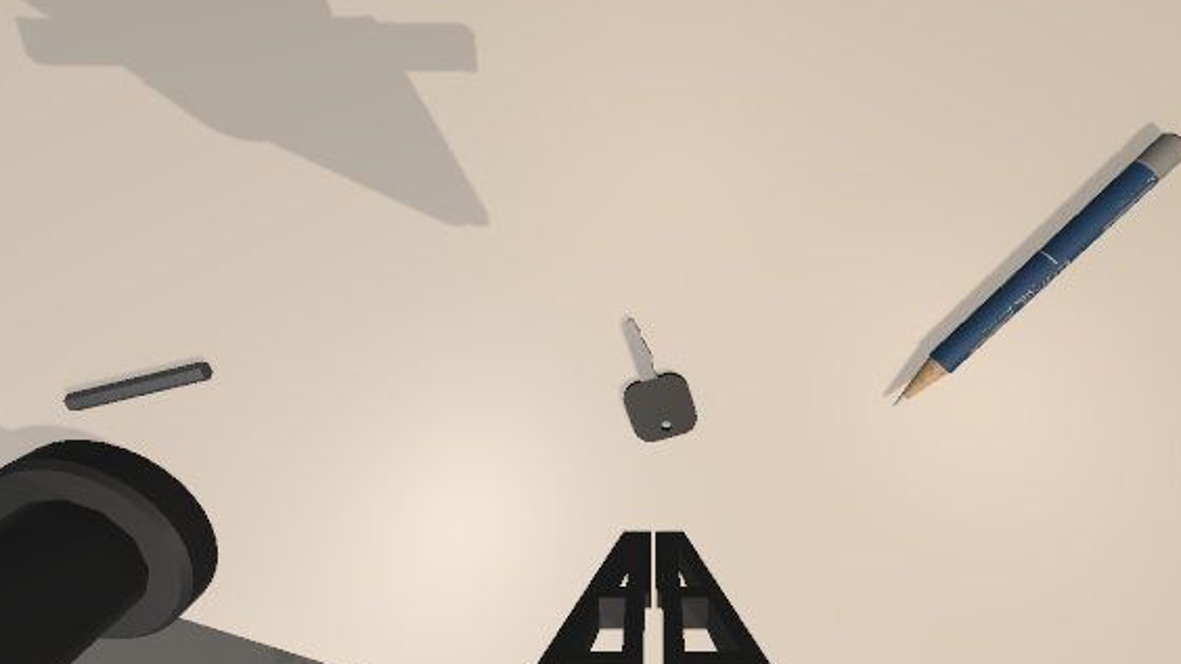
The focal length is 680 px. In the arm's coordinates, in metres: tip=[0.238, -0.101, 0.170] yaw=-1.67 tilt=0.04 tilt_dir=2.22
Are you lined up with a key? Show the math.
Key: pixel (656, 396)
Where the gripper would land: (663, 358)
Offset right in the image ~ -0.003 m
Offset up in the image ~ -0.014 m
Image right, in the arm's axes = (cos(yaw), sin(yaw)) = (cos(-1.67), sin(-1.67)) = (-0.099, -0.995)
Image up, in the arm's axes = (-sin(yaw), cos(yaw)) = (0.995, -0.099)
Move = offset right * image right + offset up * image up = -0.003 * (-0.099, -0.995) + (-0.014) * (0.995, -0.099) = (-0.014, 0.004) m
New position = tip + move = (0.238, -0.101) + (-0.014, 0.004) = (0.224, -0.097) m
Distance to move = sqrt((-0.014)**2 + 0.004**2) = 0.015 m
Lined up (within 0.02 m)? 0.015 < 0.02, so yes
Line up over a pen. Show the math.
Pen: pixel (1052, 258)
Where the gripper would land: (663, 358)
Offset right in the image ~ 0.132 m
Offset up in the image ~ 0.041 m
Image right, in the arm's axes = (cos(yaw), sin(yaw)) = (cos(-1.67), sin(-1.67)) = (-0.099, -0.995)
Image up, in the arm's axes = (-sin(yaw), cos(yaw)) = (0.995, -0.099)
Move = offset right * image right + offset up * image up = 0.132 * (-0.099, -0.995) + 0.041 * (0.995, -0.099) = (0.028, -0.135) m
New position = tip + move = (0.238, -0.101) + (0.028, -0.135) = (0.266, -0.236) m
Distance to move = sqrt(0.028**2 + (-0.135)**2) = 0.138 m
Already lined up (within 0.02 m)? 0.138 >= 0.02, so no
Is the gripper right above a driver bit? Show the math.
Driver bit: pixel (139, 386)
Where the gripper would land: (663, 358)
Offset right in the image ~ -0.202 m
Offset up in the image ~ -0.012 m
Image right, in the arm's axes = (cos(yaw), sin(yaw)) = (cos(-1.67), sin(-1.67)) = (-0.099, -0.995)
Image up, in the arm's axes = (-sin(yaw), cos(yaw)) = (0.995, -0.099)
Move = offset right * image right + offset up * image up = -0.202 * (-0.099, -0.995) + (-0.012) * (0.995, -0.099) = (0.008, 0.202) m
New position = tip + move = (0.238, -0.101) + (0.008, 0.202) = (0.246, 0.101) m
Distance to move = sqrt(0.008**2 + 0.202**2) = 0.202 m
Lined up (within 0.02 m)? 0.202 >= 0.02, so no
